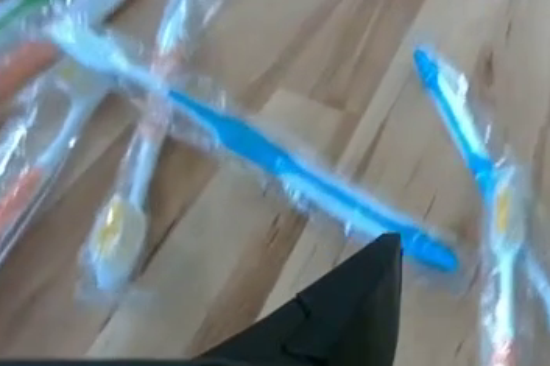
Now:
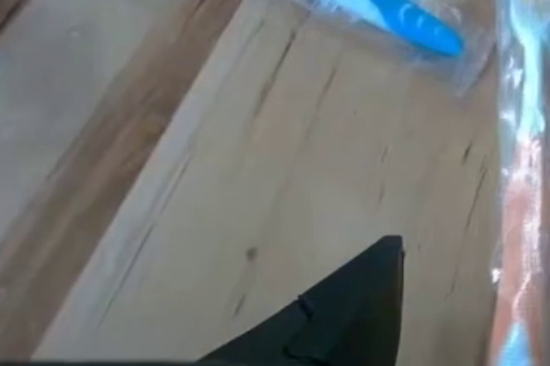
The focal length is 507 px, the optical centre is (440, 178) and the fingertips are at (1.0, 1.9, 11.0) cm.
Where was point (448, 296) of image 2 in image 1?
out of view
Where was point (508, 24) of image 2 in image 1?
[490, 246]
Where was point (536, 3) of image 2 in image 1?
[509, 235]
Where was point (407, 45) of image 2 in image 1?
[415, 265]
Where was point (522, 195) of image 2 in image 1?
out of view
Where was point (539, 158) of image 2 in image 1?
[510, 357]
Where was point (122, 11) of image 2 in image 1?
[222, 247]
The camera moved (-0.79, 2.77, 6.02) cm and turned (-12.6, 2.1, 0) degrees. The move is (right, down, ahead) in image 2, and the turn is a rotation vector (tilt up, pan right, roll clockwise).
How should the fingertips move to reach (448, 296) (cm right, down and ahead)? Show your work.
In image 1: out of view, so can't triangulate
Estimated depth ≈ 12.4 cm
Right of the camera = (x - centre x) · depth / focal length = (448 - 440) · 12.4 / 507 = 0.2 cm
Down from the camera = (y - centre y) · depth / focal length = (296 - 178) · 12.4 / 507 = 2.9 cm
From the fingertips = (right, down, depth) - fingertips = (0.2, 2.9, 12.4) - (1.0, 1.9, 11.0) = (-0.8, 1.0, 1.4) cm
Is that point where the fingertips would close? maybe
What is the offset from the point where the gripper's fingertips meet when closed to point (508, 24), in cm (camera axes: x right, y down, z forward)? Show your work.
In image 1: (490, 246)
Lens distortion: small
With the camera's turn undone = (490, 246) rotated by (12.6, -2.1, 0) degrees = (471, 134)
Shift in y = 134 - 24 = 110 px
Pixels from centre = 134 - 178 = -44 px
Depth = (focal length · move down - pixels from centre · move ahead) / shift = (507 · 2.77 - (-44) · 6.02) / 110 = (1404.39 - (-264.88)) / 110 = 1669.27 / 110 = 15.2 cm
Right of the camera = (x - centre x) · depth / focal length = (508 - 440) · 15.2 / 507 = 2.0 cm
Down from the camera = (y - centre y) · depth / focal length = (24 - 178) · 15.2 / 507 = -4.6 cm
From the fingertips = (right, down, depth) - fingertips = (2.0, -4.6, 15.2) - (1.0, 1.9, 11.0) = (1.0, -6.5, 4.2) cm
Is that point where the fingertips would close? no
